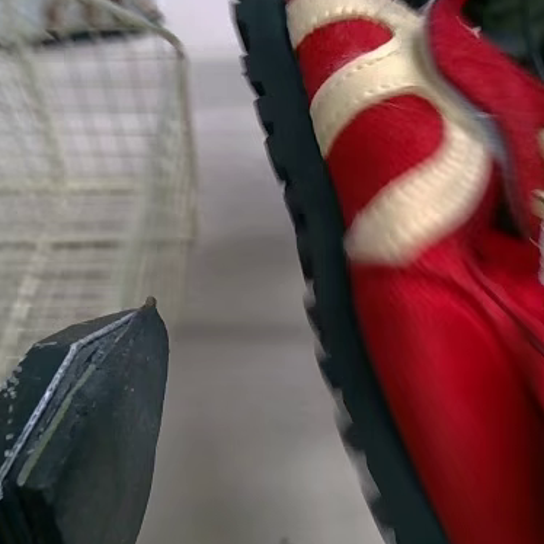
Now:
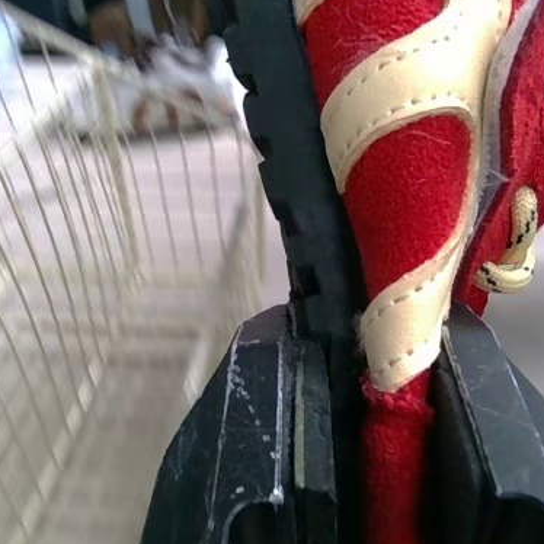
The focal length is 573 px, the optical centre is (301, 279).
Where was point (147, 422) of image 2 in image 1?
hidden
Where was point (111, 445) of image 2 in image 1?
hidden
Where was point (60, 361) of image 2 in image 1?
out of view
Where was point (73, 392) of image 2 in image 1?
[3, 305]
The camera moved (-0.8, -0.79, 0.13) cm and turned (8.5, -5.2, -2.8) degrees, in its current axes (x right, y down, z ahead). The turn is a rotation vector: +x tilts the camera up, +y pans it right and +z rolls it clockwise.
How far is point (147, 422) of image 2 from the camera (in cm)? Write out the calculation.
Same point in image 1: hidden, so can't triangulate
Depth by eye ≈ 25.8 cm
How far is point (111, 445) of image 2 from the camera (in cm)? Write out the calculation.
Same point in image 1: hidden, so can't triangulate
Depth by eye ≈ 24.9 cm
